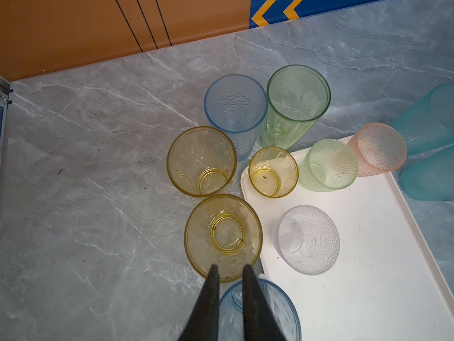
Scanning the image like a line of English text, which would you come to first, the frosted teal tumbler at (447, 116) or the small yellow faceted tumbler at (273, 171)? Format: JSON
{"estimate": "the small yellow faceted tumbler"}
Is the gripper's horizontal pixel coordinate larger or smaller than the frosted teal tumbler at (447, 116)'s, when x is measured from the left edge of the camera image? Format: JSON
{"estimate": "smaller"}
